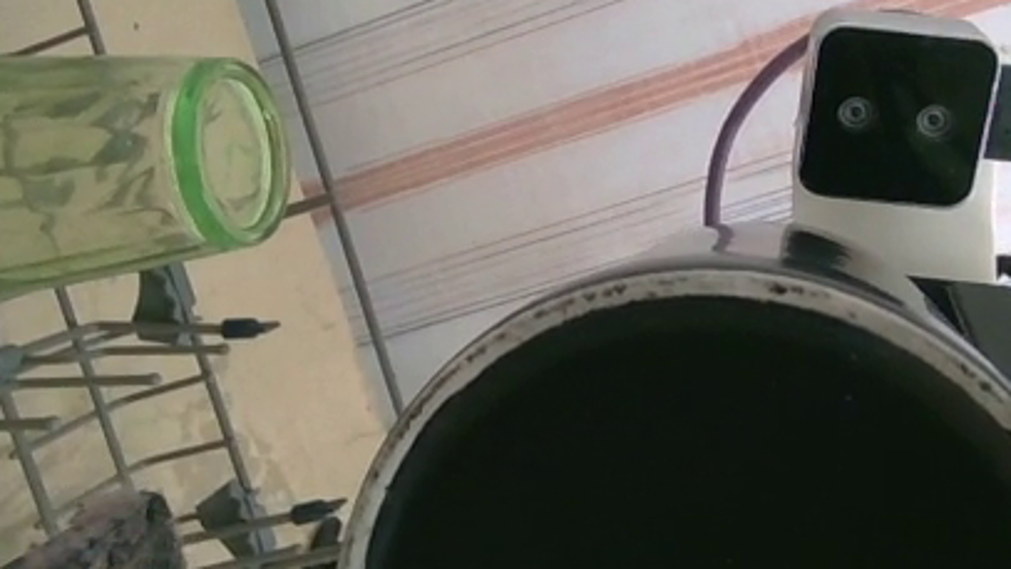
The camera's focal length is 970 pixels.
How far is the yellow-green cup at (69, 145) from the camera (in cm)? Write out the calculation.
Physical size ≈ 7.0 cm
Endpoints: (69, 58), (69, 284)
Size in the image = 284 − 58 = 226 px
Depth = focal length × physical size ÷ size in the image = 970 × 7.0 ÷ 226 = 30.0 cm
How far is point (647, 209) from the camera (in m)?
0.742
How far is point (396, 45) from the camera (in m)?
0.747
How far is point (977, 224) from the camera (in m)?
0.233
